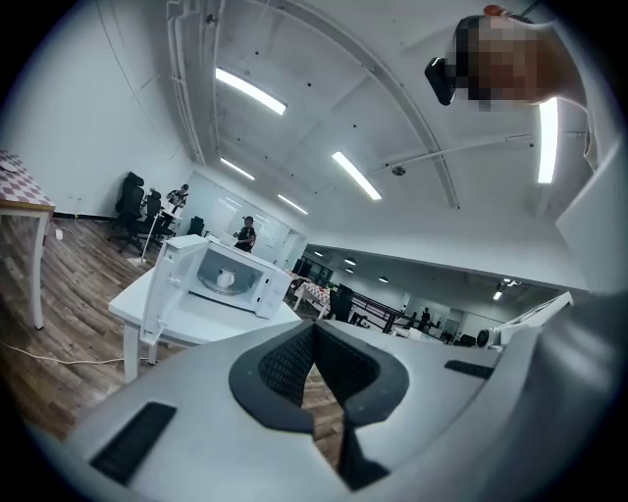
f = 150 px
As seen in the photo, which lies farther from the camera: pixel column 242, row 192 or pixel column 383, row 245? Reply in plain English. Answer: Pixel column 242, row 192, by depth.
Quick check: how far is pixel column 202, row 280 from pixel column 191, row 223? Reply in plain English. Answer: About 15.5 feet.
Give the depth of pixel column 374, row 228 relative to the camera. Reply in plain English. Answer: Looks like 11.7 feet.
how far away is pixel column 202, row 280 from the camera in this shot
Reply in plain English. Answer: 1.9 feet.
